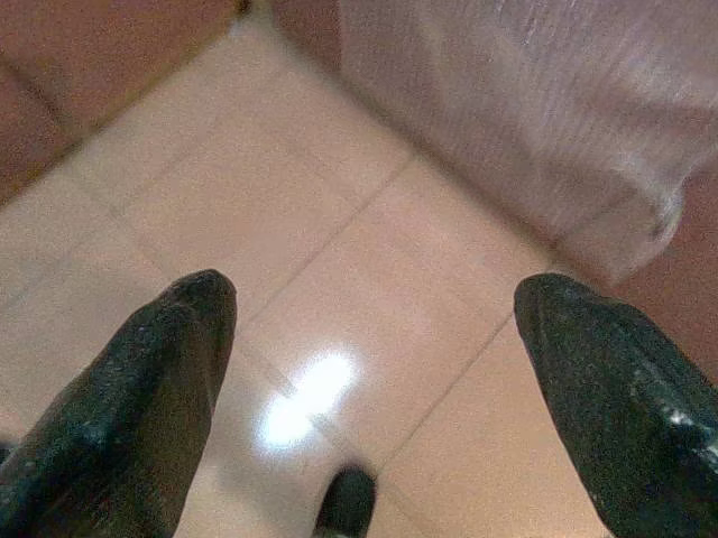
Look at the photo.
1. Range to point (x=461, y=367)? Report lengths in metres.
roughly 0.687 m
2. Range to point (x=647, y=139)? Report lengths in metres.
roughly 0.367 m
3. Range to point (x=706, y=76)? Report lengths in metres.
roughly 0.293 m
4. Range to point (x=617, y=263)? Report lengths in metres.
roughly 0.515 m
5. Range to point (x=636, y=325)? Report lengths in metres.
roughly 0.069 m
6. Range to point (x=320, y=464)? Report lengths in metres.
roughly 0.649 m
